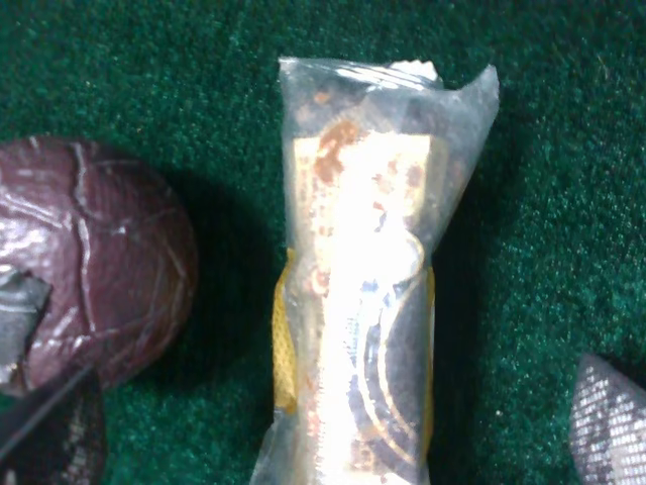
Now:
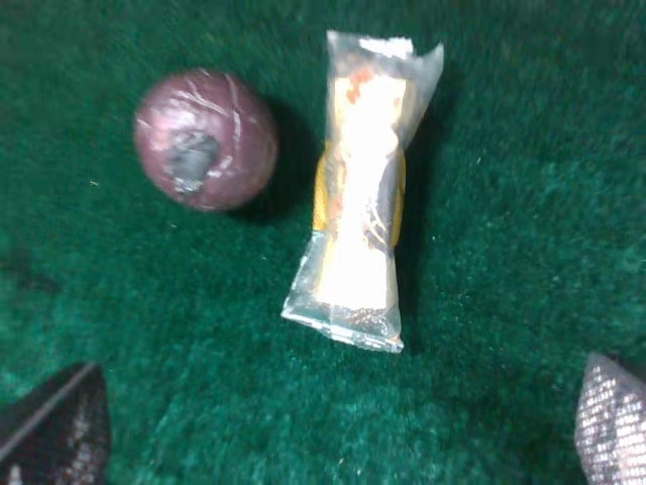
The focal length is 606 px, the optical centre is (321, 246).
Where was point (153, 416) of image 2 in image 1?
out of view
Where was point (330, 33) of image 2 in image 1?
[284, 61]
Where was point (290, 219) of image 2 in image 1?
[233, 383]
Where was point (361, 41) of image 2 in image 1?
[340, 71]
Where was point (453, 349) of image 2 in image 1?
out of view
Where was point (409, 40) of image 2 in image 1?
[428, 64]
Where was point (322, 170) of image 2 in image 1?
[282, 301]
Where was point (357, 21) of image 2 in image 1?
[332, 35]
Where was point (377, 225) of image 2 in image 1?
[391, 428]
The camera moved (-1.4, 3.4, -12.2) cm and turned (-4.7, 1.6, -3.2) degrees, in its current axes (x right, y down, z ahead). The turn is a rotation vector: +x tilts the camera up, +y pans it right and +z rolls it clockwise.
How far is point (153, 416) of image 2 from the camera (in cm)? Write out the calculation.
Match in image 1: out of view, so can't triangulate
Depth ≈ 30.1 cm
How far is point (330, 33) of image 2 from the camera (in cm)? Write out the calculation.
Match in image 1: (284, 61)
Lens distortion: small
With the camera's turn undone = (284, 61) rotated by (4.7, -1.6, 3.2) degrees = (278, 2)
Parallax in x = 278 − 330 = -52 px
Pixels from centre = 278 − 321 = -43 px
Depth = (focal length × move right − pixels from centre × move ahead) ÷ parallax = (606 × (-1.4) − (-43) × (-12.2)) ÷ (-52) = (-848.4 − 524.6) ÷ (-52) = -1373 ÷ (-52) = 26.4 cm
